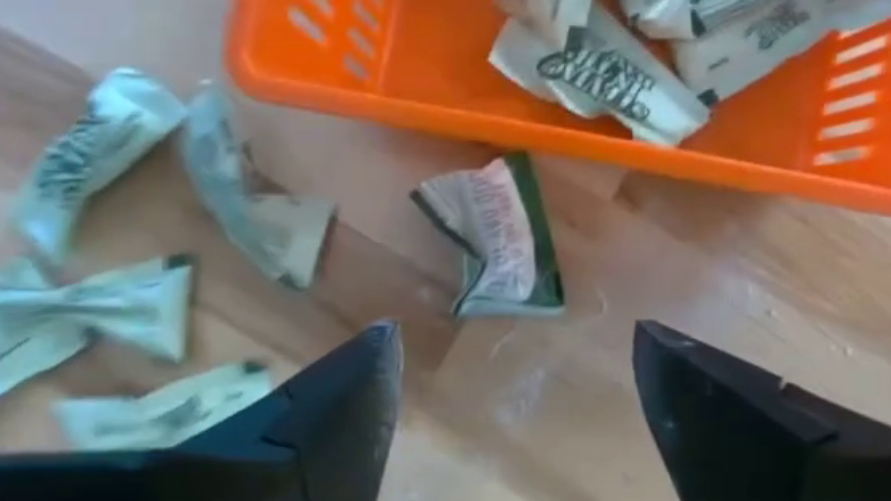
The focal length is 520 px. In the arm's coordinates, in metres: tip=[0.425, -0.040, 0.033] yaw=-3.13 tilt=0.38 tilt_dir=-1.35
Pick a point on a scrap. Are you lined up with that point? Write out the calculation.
Scrap: pixel (495, 236)
Going straight down, the gripper lands at: (520, 316)
Error right in the image ≈ -0.007 m
Error up in the image ≈ 0.022 m
Image right, in the arm's axes = (cos(yaw), sin(yaw)) = (cos(-3.13), sin(-3.13)) = (-1.000, -0.012)
Image up, in the arm's axes = (-sin(yaw), cos(yaw)) = (0.012, -1.000)
Move = error right · image right + error up · image up = -0.007 · (-1.000, -0.012) + 0.022 · (0.012, -1.000) = (0.007, -0.022) m
Goal = tip + move = (0.425, -0.040) + (0.007, -0.022) = (0.432, -0.062) m
Distance to move = √(0.007² + (-0.022)²) = 0.023 m
Lined up (within 0.02 m)? 0.023 ≥ 0.02, so no
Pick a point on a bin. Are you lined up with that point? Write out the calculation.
Bin: pixel (433, 72)
Going straight down, the gripper lands at: (520, 316)
Error right in the image ≈ -0.025 m
Error up in the image ≈ 0.070 m
Image right, in the arm's axes = (cos(yaw), sin(yaw)) = (cos(-3.13), sin(-3.13)) = (-1.000, -0.012)
Image up, in the arm's axes = (-sin(yaw), cos(yaw)) = (0.012, -1.000)
Move = error right · image right + error up · image up = -0.025 · (-1.000, -0.012) + 0.070 · (0.012, -1.000) = (0.026, -0.070) m
Goal = tip + move = (0.425, -0.040) + (0.026, -0.070) = (0.451, -0.110) m
Distance to move = √(0.026² + (-0.070)²) = 0.075 m
Lined up (within 0.02 m)? 0.075 ≥ 0.02, so no
